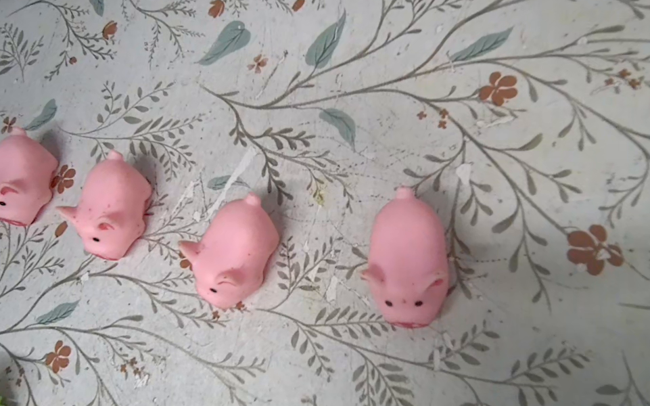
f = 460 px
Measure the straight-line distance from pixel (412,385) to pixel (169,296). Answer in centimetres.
13 cm.

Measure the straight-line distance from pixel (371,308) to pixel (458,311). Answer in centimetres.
4 cm.

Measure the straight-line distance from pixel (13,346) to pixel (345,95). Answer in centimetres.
22 cm.

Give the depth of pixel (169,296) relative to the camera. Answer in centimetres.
23 cm.

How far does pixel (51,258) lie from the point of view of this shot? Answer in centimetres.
26 cm.

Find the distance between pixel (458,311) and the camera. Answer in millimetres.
179 mm.

